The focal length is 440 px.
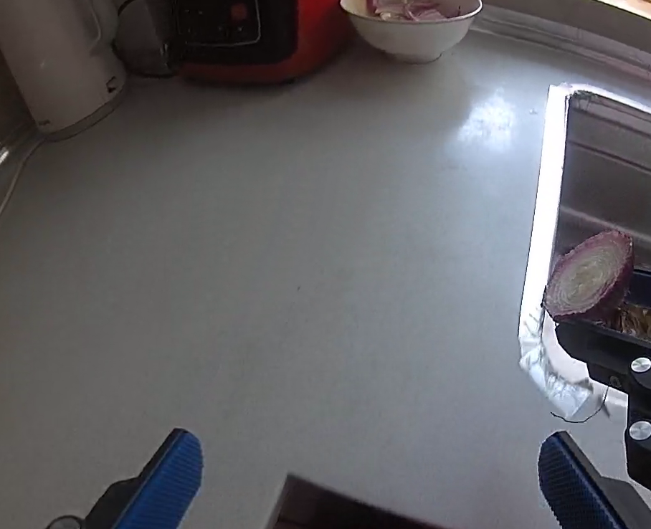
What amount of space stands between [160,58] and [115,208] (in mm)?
282

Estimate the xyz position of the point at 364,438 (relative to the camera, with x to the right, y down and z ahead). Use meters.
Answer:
(0.022, 0.099, 0.239)

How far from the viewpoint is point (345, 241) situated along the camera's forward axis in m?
0.327

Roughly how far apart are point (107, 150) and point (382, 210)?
0.338 meters

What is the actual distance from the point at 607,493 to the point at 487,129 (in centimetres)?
38.4

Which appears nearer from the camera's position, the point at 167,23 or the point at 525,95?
the point at 525,95

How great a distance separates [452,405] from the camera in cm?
24.3

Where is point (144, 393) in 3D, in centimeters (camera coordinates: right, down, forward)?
(-12.5, 8.4, 27.3)

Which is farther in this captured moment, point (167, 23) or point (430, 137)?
point (167, 23)

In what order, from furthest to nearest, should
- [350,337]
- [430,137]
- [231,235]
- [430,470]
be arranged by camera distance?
[430,137] → [231,235] → [350,337] → [430,470]

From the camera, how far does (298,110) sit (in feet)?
1.457

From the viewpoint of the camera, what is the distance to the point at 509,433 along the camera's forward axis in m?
0.228

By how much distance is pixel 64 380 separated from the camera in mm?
288

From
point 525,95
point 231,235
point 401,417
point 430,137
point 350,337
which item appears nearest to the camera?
point 401,417

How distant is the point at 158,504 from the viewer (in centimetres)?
8.5

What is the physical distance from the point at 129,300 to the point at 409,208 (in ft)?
0.755

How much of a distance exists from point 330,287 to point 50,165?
42.2 centimetres

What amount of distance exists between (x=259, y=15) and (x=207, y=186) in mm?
196

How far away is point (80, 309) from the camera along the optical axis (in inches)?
12.86

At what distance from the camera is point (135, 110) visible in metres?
0.510

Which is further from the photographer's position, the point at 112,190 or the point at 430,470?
the point at 112,190

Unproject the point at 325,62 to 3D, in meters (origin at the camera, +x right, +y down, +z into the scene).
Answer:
(-0.005, -0.250, 0.505)

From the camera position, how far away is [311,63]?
0.466 metres
